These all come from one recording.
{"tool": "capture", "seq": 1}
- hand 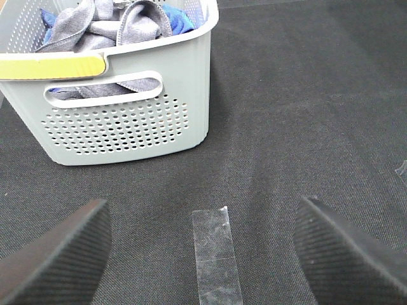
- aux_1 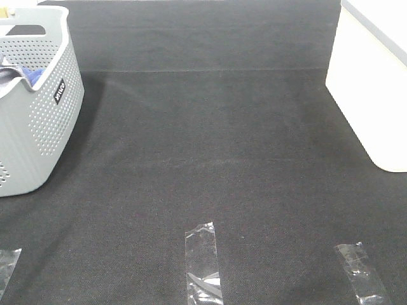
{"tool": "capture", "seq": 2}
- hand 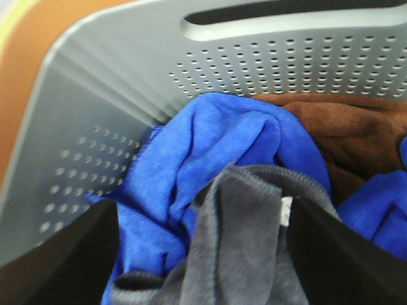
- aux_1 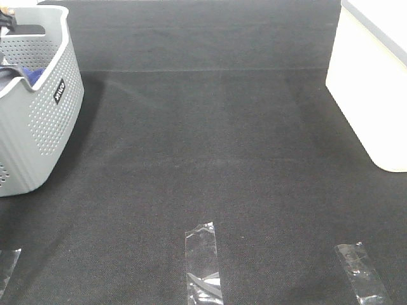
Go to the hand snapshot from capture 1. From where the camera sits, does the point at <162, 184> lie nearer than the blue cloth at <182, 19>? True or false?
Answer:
true
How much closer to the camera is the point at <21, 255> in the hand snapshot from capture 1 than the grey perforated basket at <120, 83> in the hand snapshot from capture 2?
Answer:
131 mm
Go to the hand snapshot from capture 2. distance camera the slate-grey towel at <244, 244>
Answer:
approx. 148 mm
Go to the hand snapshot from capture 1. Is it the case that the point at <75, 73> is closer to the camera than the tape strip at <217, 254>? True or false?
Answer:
true
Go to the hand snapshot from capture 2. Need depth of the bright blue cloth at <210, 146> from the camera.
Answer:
approx. 225 mm
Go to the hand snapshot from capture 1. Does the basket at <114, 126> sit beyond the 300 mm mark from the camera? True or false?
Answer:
true
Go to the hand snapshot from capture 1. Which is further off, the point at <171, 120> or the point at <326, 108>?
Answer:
the point at <326, 108>
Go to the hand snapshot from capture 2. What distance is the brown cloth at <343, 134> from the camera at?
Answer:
approx. 229 mm
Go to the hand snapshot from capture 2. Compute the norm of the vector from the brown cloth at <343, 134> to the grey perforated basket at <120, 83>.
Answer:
approx. 162 mm
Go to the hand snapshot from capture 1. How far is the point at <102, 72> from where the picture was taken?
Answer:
approx. 303 mm
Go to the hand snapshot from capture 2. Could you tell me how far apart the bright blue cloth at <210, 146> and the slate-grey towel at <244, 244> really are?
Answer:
approx. 90 mm
